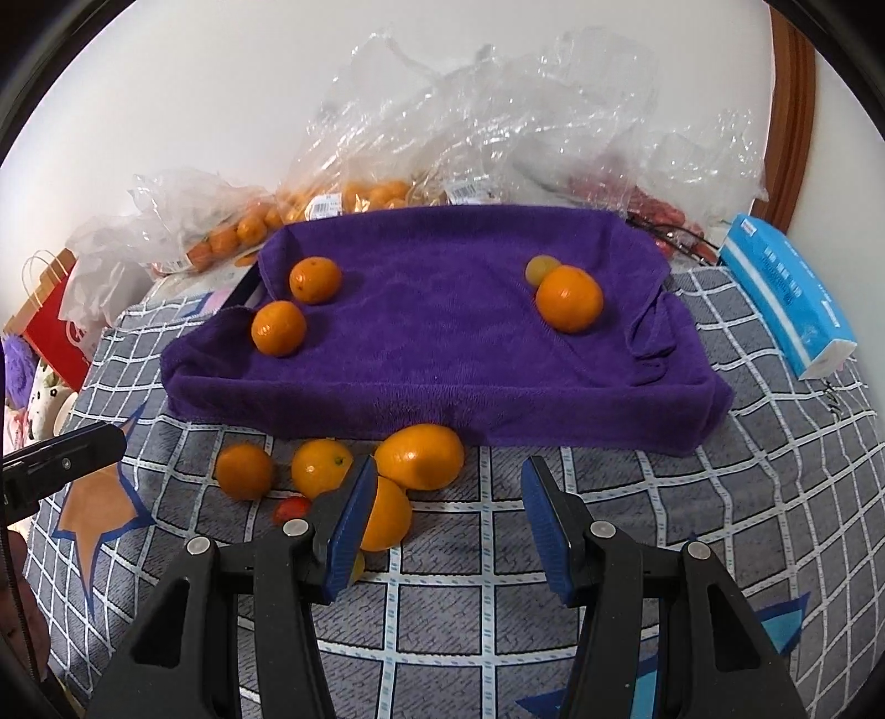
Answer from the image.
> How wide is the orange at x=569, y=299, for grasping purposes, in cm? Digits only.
4.2
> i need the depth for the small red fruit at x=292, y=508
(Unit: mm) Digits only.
138
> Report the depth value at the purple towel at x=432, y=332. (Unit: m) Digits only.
0.224
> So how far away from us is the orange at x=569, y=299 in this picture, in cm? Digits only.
19.1
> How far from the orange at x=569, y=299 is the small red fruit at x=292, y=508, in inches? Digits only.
7.3
